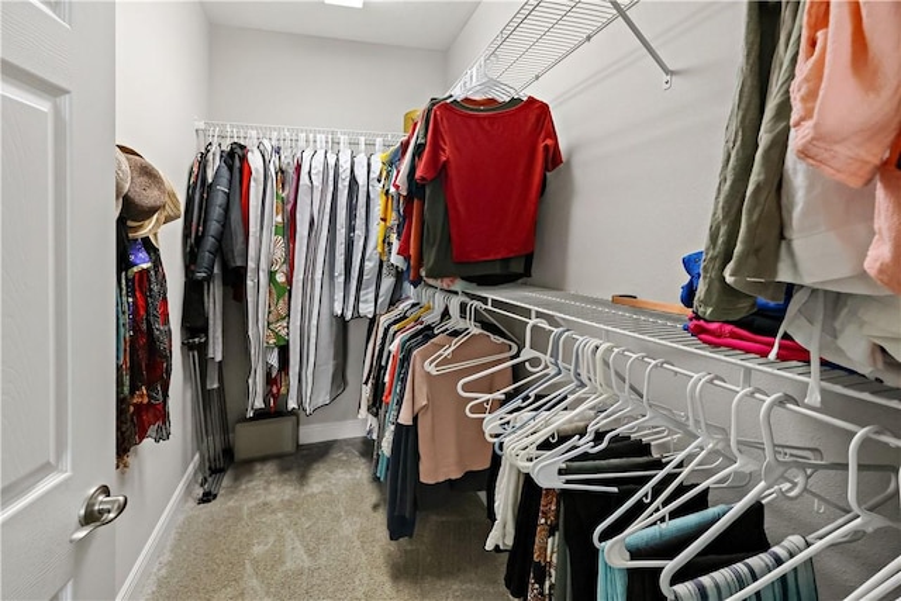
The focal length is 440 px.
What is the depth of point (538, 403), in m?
1.018
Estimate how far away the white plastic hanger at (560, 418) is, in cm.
95.8
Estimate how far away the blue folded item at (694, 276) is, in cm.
78.4
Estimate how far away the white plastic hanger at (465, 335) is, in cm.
159.6
